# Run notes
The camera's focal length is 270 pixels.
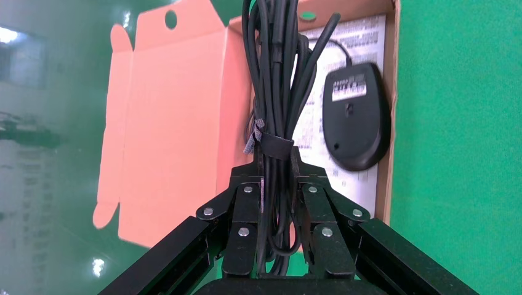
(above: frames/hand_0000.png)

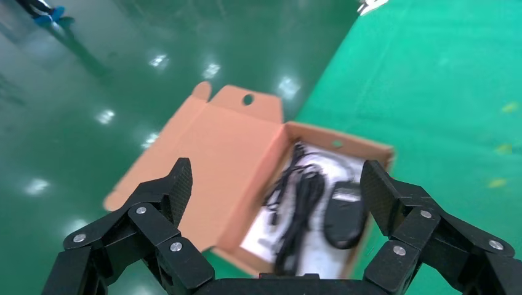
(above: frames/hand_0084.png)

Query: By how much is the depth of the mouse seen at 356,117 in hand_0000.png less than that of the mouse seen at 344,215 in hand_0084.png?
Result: 12.4cm.
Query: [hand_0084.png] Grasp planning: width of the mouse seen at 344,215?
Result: 5.1cm.
